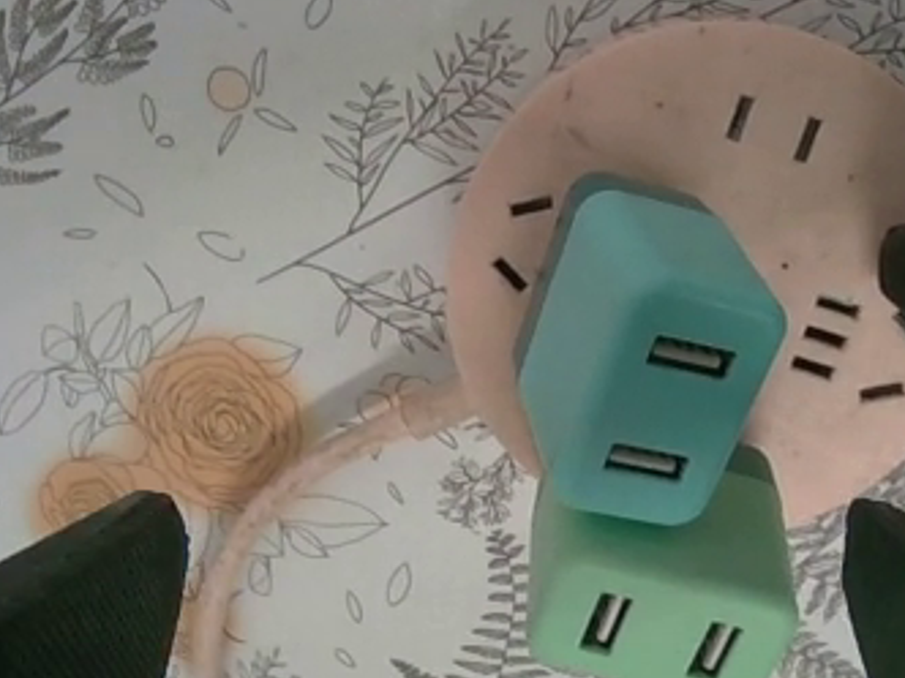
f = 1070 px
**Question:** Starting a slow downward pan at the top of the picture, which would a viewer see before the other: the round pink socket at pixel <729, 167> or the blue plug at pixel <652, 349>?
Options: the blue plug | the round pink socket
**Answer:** the round pink socket

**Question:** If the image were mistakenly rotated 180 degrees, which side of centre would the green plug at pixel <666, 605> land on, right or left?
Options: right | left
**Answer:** left

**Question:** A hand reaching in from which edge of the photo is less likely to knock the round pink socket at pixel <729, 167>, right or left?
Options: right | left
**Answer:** left

